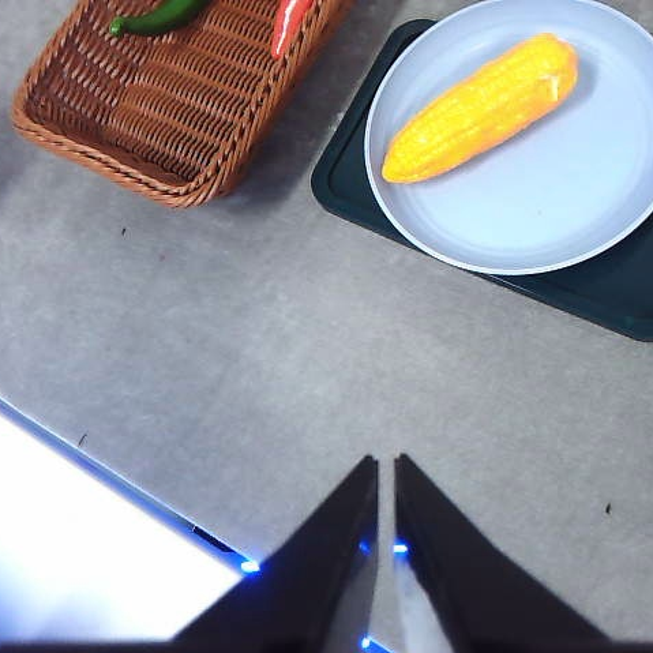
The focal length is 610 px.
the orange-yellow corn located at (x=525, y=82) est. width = 4 cm.
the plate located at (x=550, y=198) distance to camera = 40 cm.
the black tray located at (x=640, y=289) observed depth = 37 cm.
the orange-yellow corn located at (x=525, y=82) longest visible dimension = 14 cm.
